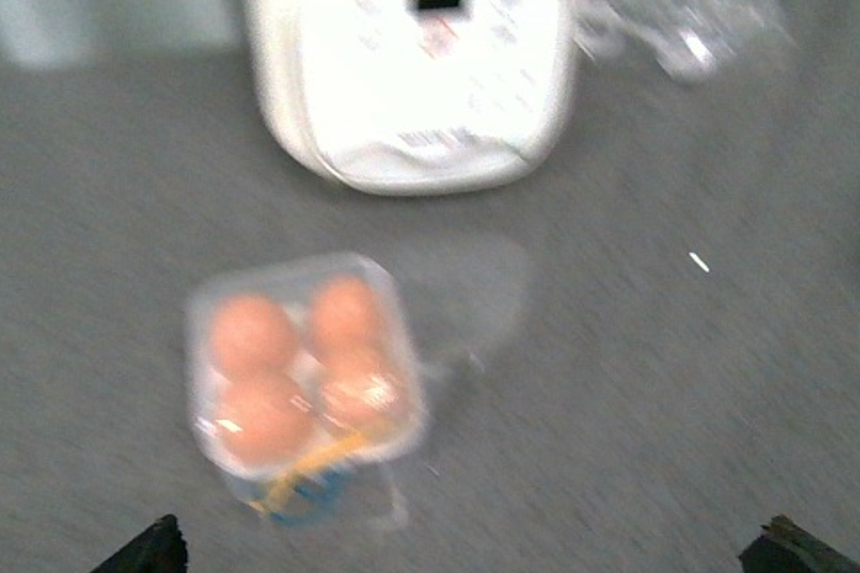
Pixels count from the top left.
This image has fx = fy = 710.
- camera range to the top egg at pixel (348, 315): 34.1 centimetres.
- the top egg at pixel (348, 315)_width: 3.4 centimetres.
